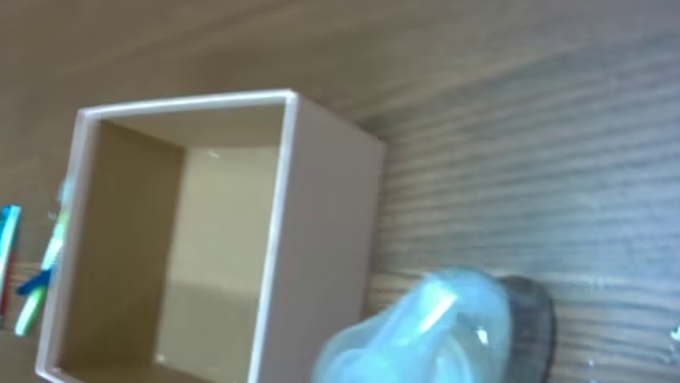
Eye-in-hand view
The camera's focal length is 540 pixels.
[request] Can you tell me which is farther away, the surface at x=647, y=78 or the surface at x=255, y=255?
[reply] The surface at x=255, y=255
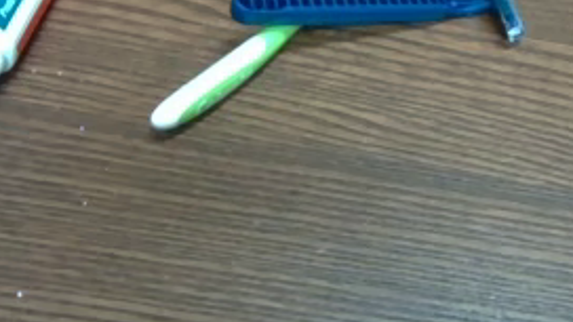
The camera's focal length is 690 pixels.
[request] Can you tell me which is farther away, the surface at x=563, y=299 or the surface at x=445, y=99?
[reply] The surface at x=445, y=99
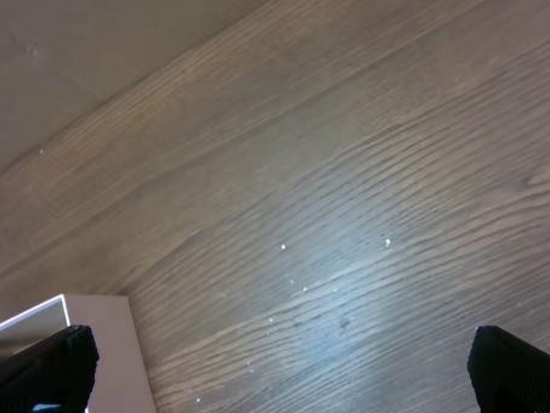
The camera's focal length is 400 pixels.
[request] Can you tell me which is farther away, the surface at x=96, y=316 or the surface at x=45, y=235?
[reply] The surface at x=45, y=235
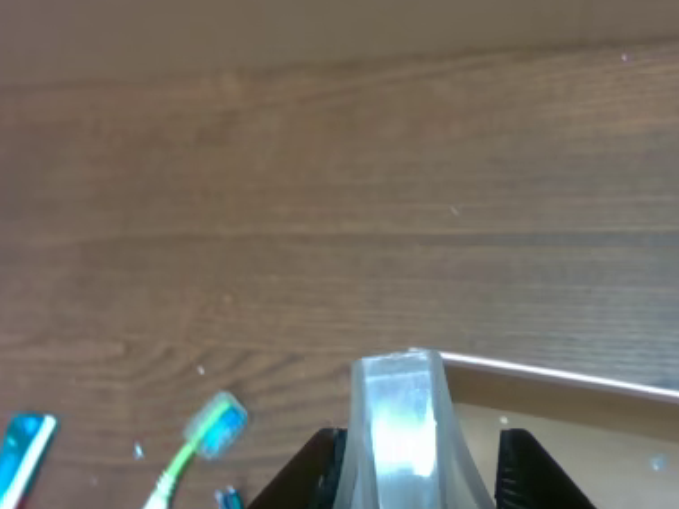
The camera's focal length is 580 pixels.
[request] Can you tell me which is farther away, the surface at x=9, y=258 or the surface at x=658, y=336?
[reply] The surface at x=9, y=258
